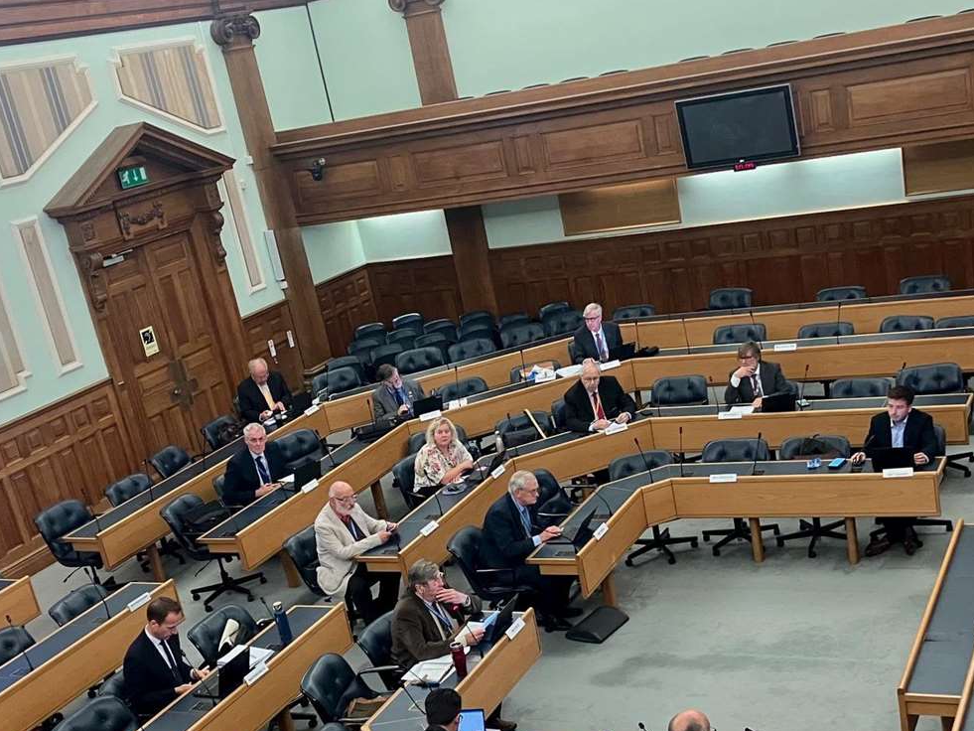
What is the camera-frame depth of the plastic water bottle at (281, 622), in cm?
750.8
